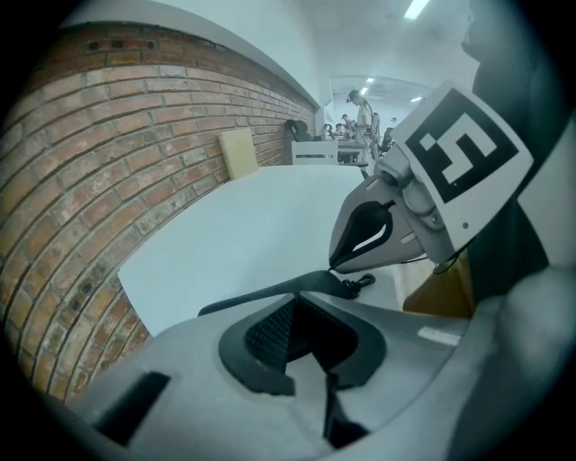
- the small clasp at (363, 283) observed depth (cm): 16.9
- closer: the spot at pixel (229, 197) or the spot at pixel (263, 268): spot at pixel (263, 268)
- depth to the spot at pixel (194, 151) (cm): 41.3
- depth to the spot at pixel (199, 270) (cm): 21.2
- closer to camera (the spot at pixel (326, 221) vs the spot at pixel (237, 173)): spot at pixel (326, 221)
- the spot at pixel (256, 271) z-depth (cm): 20.8
- the small clasp at (363, 283) distance from the spot at pixel (199, 270) (cm): 26.9
